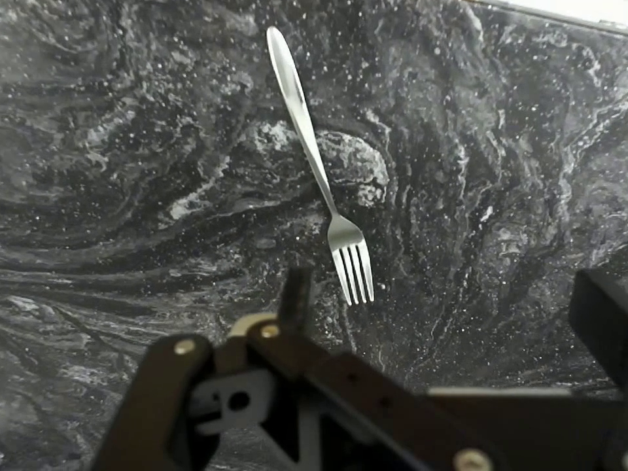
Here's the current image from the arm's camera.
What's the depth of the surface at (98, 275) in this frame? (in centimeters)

39.8cm

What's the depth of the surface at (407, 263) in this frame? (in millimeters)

362mm

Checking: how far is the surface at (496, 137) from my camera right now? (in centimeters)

30.0cm

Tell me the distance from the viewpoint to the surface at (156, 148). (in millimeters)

330mm

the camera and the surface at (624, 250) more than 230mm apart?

Yep

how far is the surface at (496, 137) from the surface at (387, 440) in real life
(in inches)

10.5in

